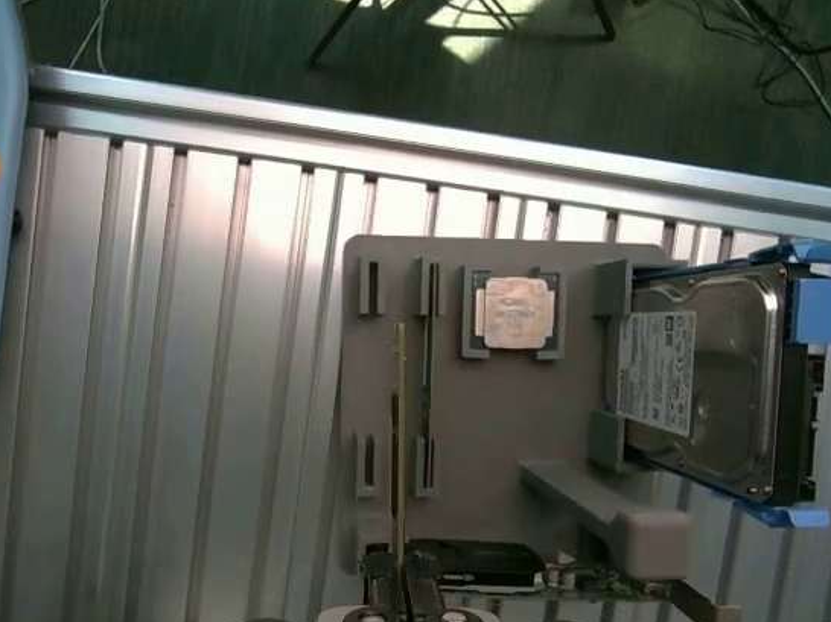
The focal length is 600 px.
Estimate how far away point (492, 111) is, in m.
1.20
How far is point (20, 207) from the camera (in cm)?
36.7
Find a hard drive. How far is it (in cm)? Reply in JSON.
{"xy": [714, 374], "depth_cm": 27.5}
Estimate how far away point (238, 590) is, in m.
0.39
